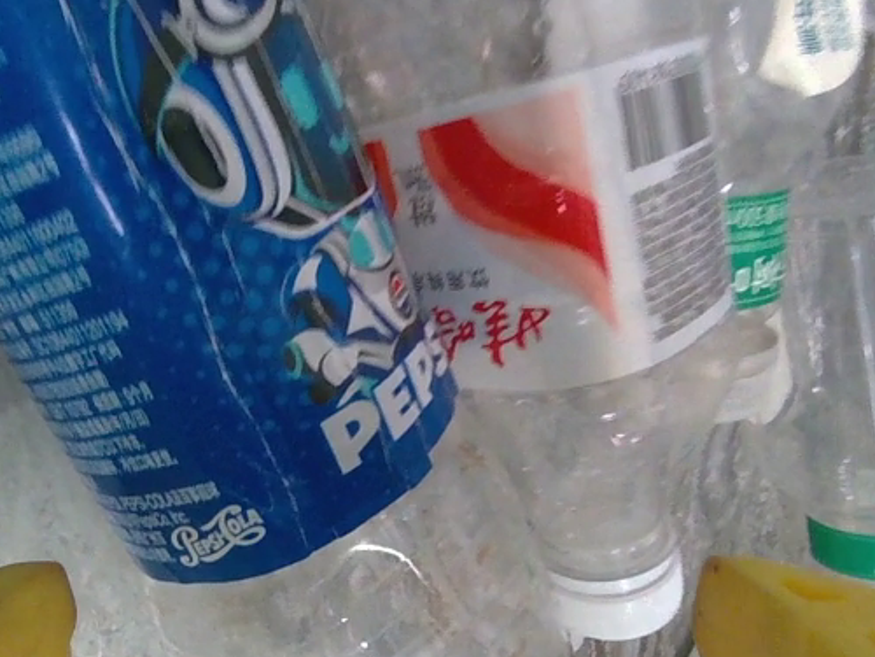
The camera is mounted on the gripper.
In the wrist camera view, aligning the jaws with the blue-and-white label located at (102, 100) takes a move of 28 mm to the left and 63 mm up.
